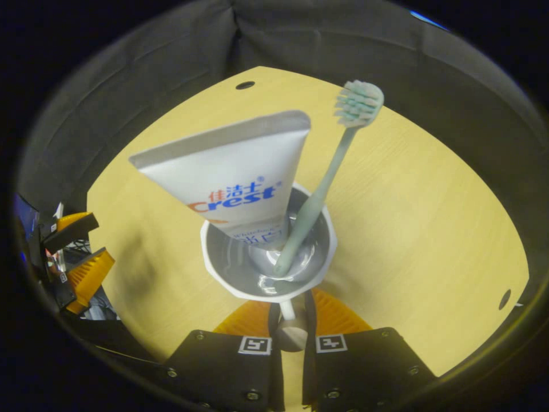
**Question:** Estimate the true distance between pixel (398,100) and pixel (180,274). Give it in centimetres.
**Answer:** About 59.8 cm, straight-line.

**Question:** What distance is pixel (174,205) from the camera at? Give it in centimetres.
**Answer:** Around 28.9 cm.

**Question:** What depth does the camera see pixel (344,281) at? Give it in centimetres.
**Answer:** Pixel (344,281) sits about 19.4 cm away.

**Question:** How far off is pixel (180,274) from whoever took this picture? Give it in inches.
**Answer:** I'd say 9.4 in.

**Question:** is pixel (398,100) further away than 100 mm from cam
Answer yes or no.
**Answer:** yes

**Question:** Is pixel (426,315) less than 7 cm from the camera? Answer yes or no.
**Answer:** no

